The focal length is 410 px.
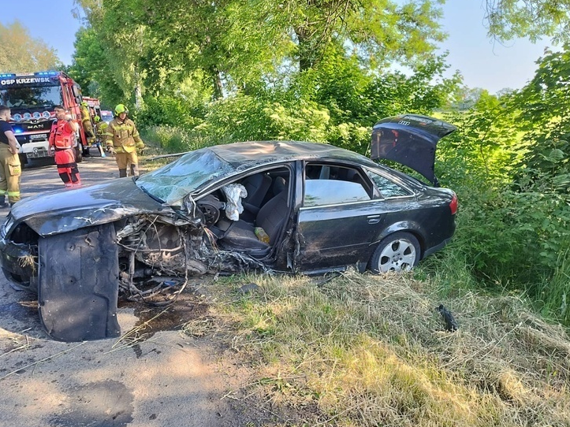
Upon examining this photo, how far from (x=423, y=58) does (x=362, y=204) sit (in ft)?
42.0

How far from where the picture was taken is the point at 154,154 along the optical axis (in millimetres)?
15541

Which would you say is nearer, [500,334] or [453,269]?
[500,334]

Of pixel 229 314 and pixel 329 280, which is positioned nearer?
pixel 229 314

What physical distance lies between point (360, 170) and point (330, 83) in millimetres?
5814

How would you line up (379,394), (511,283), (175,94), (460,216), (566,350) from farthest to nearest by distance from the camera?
(175,94) → (460,216) → (511,283) → (566,350) → (379,394)

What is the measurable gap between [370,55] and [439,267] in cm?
1174

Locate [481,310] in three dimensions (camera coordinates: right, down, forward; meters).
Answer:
(1.76, 0.87, 3.62)

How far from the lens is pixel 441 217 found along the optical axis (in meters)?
4.66

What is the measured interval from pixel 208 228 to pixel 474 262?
3131 millimetres

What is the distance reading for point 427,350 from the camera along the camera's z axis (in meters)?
2.97

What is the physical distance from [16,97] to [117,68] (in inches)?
429

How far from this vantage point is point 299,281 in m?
4.02

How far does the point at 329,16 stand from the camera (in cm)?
1032

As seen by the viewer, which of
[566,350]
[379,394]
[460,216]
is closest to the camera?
[379,394]

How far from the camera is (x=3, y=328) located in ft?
10.7

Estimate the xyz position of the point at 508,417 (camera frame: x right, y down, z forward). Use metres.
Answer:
(1.29, 1.18, 2.32)

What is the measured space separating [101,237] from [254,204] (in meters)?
2.02

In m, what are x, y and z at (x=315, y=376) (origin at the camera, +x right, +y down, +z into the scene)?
(0.20, 1.09, 2.67)

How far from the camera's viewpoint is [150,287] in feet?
12.6

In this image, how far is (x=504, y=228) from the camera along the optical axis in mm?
4815

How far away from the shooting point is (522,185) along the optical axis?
16.3ft

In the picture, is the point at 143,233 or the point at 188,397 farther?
the point at 143,233
